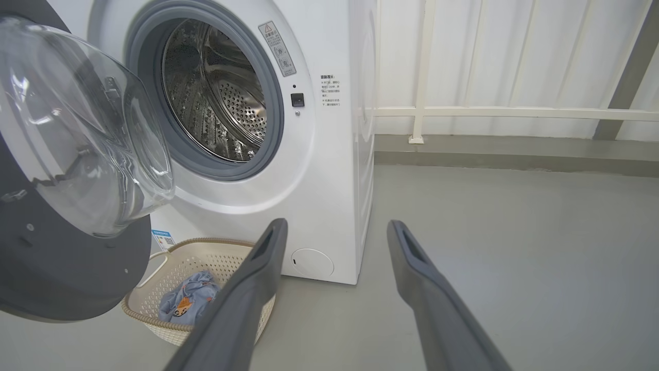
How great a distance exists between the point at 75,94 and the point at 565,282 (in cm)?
96.3

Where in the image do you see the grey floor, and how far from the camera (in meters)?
(515, 248), 0.709 meters

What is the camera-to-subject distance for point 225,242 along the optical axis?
0.630m

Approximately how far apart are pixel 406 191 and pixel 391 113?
1.325 ft

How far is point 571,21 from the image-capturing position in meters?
0.915

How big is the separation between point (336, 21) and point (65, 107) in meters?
0.326

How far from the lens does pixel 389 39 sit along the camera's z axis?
110.2cm

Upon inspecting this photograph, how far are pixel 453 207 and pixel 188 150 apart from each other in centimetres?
83.9

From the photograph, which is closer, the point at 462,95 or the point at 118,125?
the point at 118,125

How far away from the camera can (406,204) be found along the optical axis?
94.1 cm

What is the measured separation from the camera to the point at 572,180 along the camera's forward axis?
98.7cm

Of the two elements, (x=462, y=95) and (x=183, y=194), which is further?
(x=462, y=95)

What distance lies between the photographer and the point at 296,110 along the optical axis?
440 mm

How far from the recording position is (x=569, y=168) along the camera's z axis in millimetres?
1037

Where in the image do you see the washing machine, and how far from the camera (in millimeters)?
(330, 180), 477 millimeters

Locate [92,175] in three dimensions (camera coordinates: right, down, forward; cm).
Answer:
(-25.7, -0.7, 27.1)

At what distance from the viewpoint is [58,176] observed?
0.795ft

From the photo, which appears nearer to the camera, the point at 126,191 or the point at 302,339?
the point at 126,191

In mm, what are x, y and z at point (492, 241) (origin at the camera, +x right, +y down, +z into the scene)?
(475, 174, 738)
